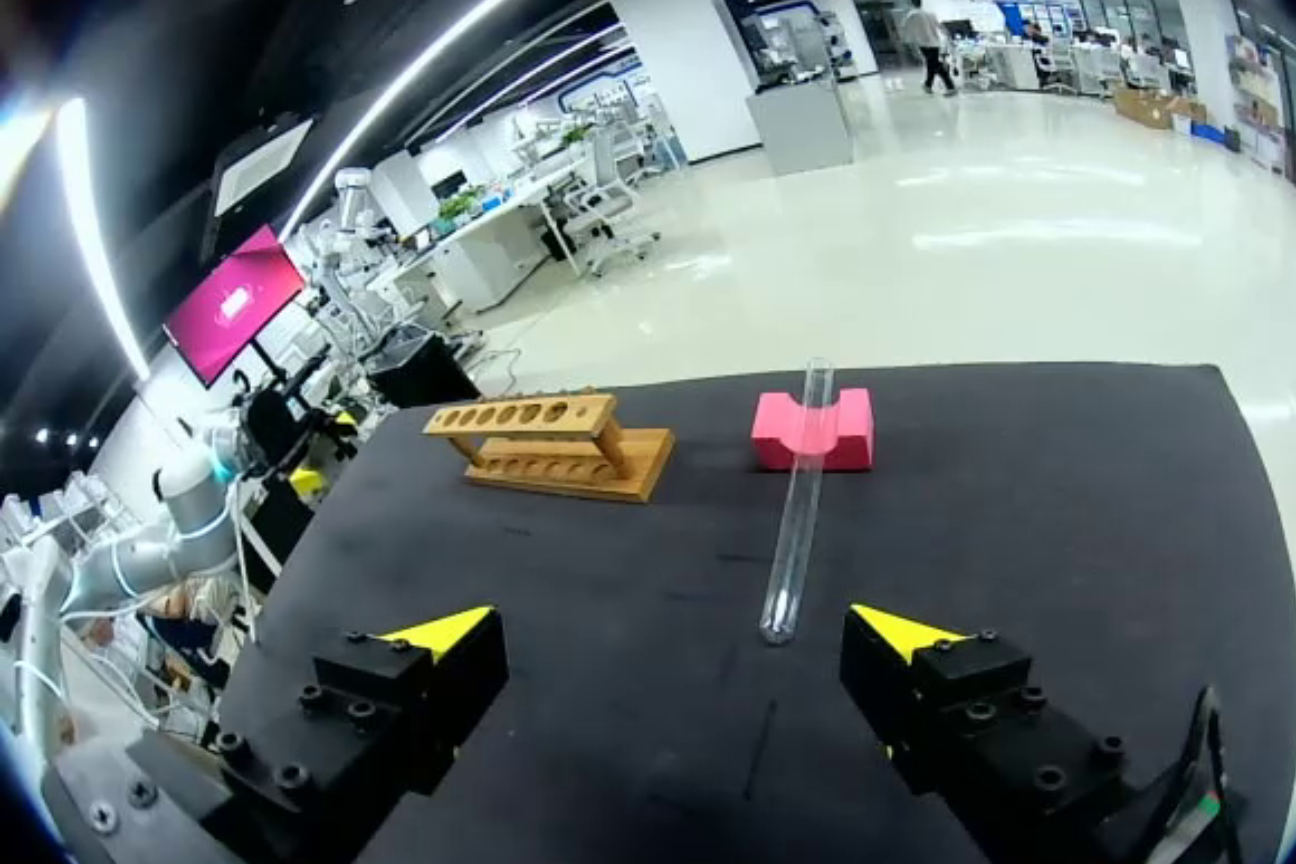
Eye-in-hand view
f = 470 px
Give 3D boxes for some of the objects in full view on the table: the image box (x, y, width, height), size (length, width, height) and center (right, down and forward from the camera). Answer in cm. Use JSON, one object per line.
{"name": "pink test tube holder", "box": [751, 388, 123, 83], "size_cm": [7.8, 4.3, 3.7], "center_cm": [11.6, 0.0, 31.4]}

